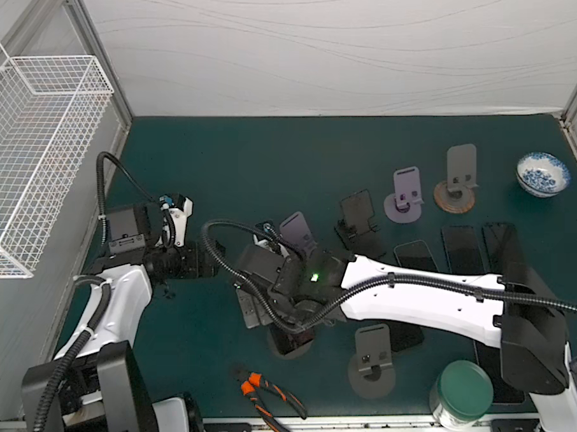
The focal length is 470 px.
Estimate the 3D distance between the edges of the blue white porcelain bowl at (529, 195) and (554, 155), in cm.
11.8
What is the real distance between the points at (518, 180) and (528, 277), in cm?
61.7
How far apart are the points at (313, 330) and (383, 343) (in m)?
0.27
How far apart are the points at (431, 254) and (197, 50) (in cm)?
71.1
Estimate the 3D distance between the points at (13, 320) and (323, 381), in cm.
56.2
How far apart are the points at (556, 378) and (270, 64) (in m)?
0.89
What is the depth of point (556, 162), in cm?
108.7
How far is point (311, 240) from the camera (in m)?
0.94
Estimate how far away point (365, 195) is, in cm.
94.2
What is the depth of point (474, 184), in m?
1.03
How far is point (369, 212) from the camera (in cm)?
95.2
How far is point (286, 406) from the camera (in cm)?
78.7
